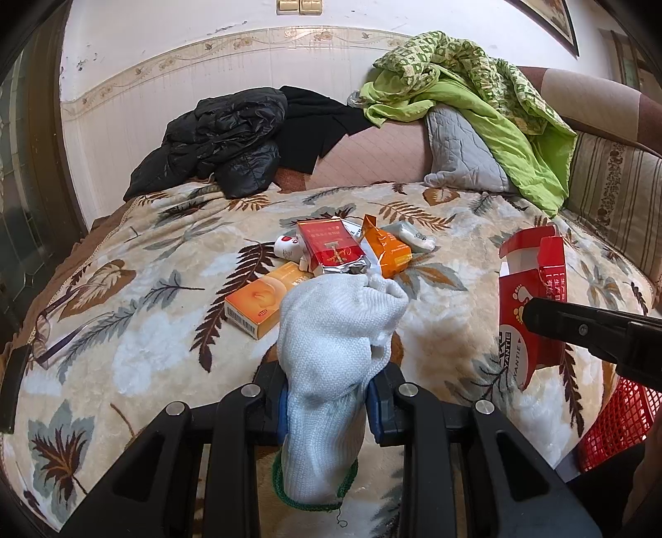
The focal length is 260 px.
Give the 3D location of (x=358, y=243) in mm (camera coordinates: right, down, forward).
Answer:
(31, -35, 278)

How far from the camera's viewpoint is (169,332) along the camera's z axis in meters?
0.225

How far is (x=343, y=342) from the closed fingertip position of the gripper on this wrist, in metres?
0.051

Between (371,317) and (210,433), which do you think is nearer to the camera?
(210,433)

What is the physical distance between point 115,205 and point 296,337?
1197 mm

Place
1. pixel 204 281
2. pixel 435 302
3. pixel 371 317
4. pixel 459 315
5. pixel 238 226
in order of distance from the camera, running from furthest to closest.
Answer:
pixel 238 226 > pixel 204 281 > pixel 435 302 > pixel 459 315 > pixel 371 317

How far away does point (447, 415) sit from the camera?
0.216ft

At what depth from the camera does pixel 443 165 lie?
61.8cm

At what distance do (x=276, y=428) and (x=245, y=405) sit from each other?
0.040 ft

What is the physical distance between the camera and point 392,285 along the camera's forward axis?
9.8 cm

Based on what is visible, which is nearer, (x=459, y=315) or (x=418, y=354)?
(x=418, y=354)

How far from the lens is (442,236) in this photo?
1.281 feet

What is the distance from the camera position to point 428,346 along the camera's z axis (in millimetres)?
211

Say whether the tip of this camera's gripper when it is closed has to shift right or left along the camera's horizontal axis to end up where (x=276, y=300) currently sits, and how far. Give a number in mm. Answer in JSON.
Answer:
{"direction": "left", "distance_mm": 51}

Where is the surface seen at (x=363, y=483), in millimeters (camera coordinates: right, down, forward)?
(21, 131, 121)

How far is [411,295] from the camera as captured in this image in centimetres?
27.5

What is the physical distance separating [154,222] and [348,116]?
0.605 m

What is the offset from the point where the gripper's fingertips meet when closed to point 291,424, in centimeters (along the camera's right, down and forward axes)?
(-1.3, 1.6, -5.5)

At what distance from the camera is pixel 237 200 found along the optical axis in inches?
20.92

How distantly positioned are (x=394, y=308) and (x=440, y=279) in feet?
0.789

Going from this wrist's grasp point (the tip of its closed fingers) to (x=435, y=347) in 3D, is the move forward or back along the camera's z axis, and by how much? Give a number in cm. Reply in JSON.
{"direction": "forward", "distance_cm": 7.9}

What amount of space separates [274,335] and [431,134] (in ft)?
2.452

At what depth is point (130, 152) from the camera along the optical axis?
0.685 meters

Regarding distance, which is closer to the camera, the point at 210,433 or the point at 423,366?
the point at 210,433

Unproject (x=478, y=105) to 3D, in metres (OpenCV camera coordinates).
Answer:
(0.455, -0.521, 0.548)

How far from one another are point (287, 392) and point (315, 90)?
100.2 cm

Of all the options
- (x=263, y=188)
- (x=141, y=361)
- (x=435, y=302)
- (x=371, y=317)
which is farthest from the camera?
(x=263, y=188)
